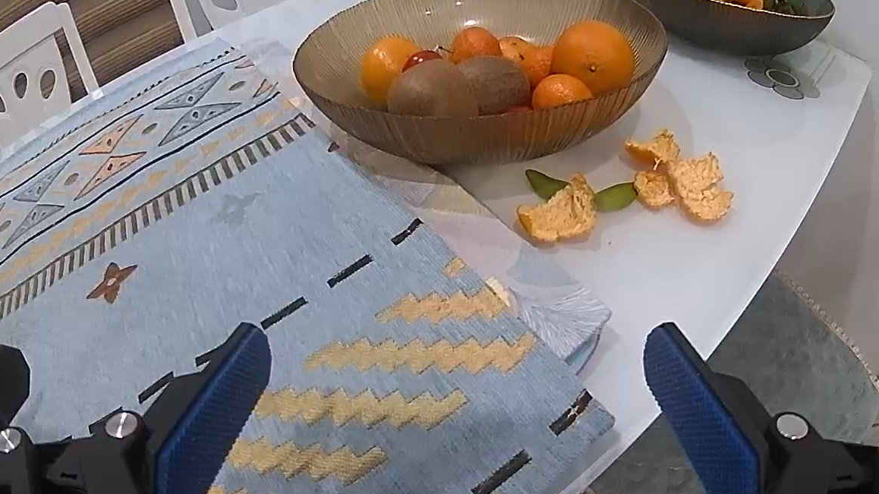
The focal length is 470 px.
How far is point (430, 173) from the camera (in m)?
0.29
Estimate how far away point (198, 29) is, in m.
0.72
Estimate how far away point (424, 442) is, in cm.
16.8
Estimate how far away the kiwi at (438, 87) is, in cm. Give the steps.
Real size ≈ 5.2 cm
Endpoints: (390, 86), (474, 89)
Apparent size = √((474 - 390)² + (89 - 86)²) = 84 px
Distance = focal length · real size / apparent size = 470 · 5.2 / 84 = 29.1 cm
